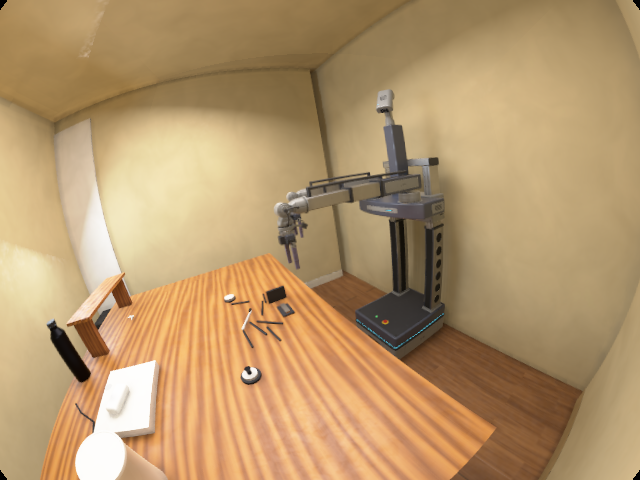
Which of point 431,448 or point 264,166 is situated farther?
point 264,166

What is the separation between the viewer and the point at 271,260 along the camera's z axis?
5.929 ft

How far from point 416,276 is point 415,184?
39.72 inches

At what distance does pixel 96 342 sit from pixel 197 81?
7.687 feet

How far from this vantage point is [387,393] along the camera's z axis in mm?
570

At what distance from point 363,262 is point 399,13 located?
2.504 m

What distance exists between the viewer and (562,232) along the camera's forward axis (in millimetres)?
786

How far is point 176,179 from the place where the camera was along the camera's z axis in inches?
75.65

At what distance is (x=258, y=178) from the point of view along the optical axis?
2.303 metres

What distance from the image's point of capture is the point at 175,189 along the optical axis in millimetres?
1936

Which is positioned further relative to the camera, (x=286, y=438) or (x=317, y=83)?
(x=317, y=83)

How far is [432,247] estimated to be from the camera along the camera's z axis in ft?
4.726

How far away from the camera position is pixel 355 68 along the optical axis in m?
1.796

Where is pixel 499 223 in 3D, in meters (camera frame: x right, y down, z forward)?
(1.093, -0.100, 1.157)

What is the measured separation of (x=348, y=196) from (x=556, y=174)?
3.719 ft

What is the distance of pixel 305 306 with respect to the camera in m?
1.115

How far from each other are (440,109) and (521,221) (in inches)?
34.57

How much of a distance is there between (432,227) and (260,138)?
1.829 meters

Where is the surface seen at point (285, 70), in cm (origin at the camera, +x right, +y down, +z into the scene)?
(-38.3, -188.3, 215.5)

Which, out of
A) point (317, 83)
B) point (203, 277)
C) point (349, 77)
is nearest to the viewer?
point (203, 277)

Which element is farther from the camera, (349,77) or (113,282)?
(349,77)

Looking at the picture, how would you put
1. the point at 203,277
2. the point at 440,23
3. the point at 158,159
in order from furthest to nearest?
the point at 158,159, the point at 203,277, the point at 440,23

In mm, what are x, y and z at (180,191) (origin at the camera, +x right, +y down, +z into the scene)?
(-1329, -462, 1964)
